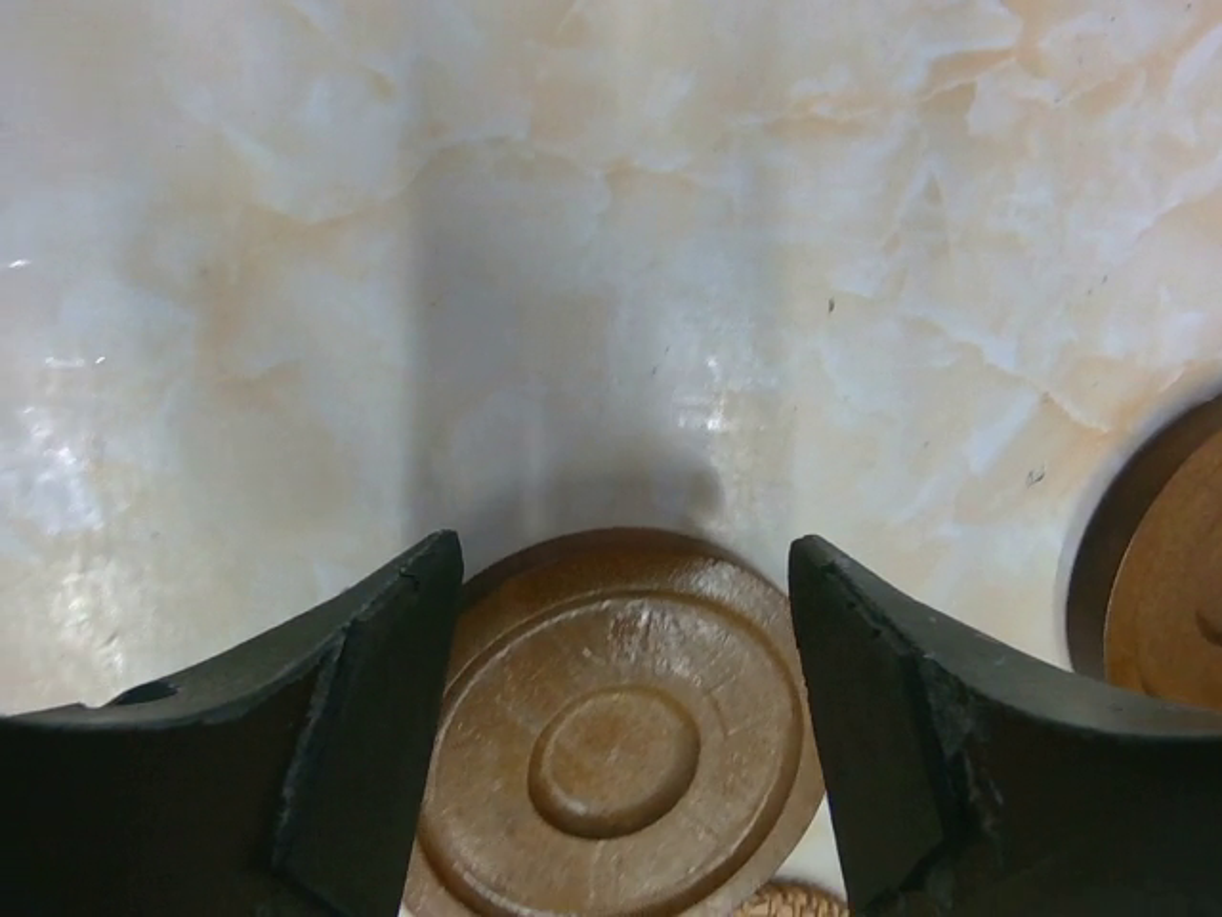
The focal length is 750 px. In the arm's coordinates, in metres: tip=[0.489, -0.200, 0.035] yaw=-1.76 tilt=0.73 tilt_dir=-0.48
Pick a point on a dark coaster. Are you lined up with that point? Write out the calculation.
Dark coaster: at (611, 747)
Where the gripper would land if lowered straight down: (616, 544)
Error right in the picture ~ 0.000 m
Error up in the picture ~ -0.051 m
Picture right, in the arm's axes = (cos(yaw), sin(yaw)) = (cos(-1.76), sin(-1.76)) = (-0.188, -0.982)
Picture up, in the arm's axes = (-sin(yaw), cos(yaw)) = (0.982, -0.188)
Move = error right * picture right + error up * picture up = 0.000 * (-0.188, -0.982) + (-0.051) * (0.982, -0.188) = (-0.050, 0.010) m
New position = tip + move = (0.489, -0.200) + (-0.050, 0.010) = (0.439, -0.190) m
Length of the move = sqrt((-0.050)**2 + 0.010**2) = 0.051 m
Lined up (within 0.02 m)? 0.051 >= 0.02, so no
